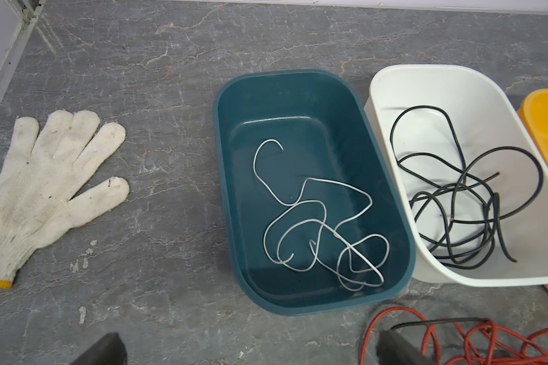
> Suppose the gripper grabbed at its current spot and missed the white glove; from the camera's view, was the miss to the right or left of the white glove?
Right.
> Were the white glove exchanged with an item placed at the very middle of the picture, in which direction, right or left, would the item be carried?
Left.
